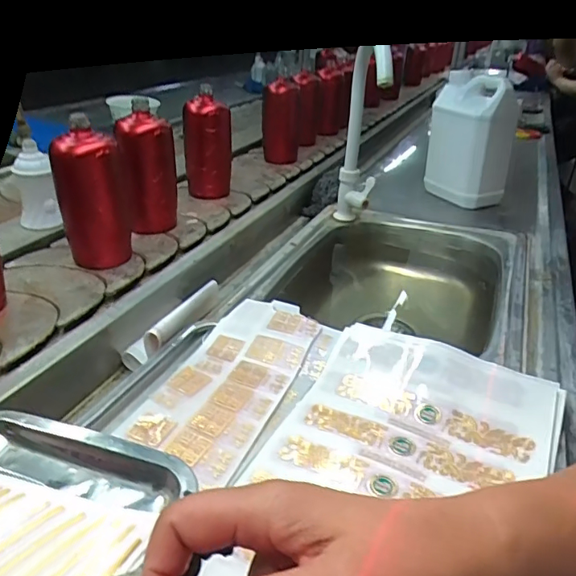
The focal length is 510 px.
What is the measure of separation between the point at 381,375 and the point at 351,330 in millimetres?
64

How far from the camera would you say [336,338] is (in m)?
0.549

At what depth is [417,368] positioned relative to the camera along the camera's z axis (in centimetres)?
49.6

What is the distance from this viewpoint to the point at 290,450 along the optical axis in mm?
422

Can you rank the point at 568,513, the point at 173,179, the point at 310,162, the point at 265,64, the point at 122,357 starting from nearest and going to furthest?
1. the point at 568,513
2. the point at 122,357
3. the point at 173,179
4. the point at 310,162
5. the point at 265,64

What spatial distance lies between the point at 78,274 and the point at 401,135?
169.1 centimetres

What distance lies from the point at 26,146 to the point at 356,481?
633 millimetres

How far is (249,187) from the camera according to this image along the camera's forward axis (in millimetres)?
1008

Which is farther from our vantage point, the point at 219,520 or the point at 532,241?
the point at 532,241

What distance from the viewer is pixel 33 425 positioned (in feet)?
1.251

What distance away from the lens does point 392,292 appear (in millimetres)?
889

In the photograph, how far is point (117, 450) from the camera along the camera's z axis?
359 millimetres

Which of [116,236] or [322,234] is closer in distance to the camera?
[116,236]

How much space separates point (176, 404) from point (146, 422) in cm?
3.3

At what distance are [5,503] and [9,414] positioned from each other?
0.270 ft

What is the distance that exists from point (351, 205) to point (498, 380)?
1.639 feet

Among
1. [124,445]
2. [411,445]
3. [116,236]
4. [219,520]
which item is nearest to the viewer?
[219,520]

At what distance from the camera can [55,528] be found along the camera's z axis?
311mm

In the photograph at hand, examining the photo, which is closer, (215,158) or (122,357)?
(122,357)

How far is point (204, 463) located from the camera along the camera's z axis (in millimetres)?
413

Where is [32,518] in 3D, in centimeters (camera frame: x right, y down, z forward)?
(-15.8, 14.2, 31.7)

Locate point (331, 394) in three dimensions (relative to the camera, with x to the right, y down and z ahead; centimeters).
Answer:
(4.1, 10.0, 48.0)

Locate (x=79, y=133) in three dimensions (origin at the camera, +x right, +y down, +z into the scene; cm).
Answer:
(-25.6, -18.9, 62.9)
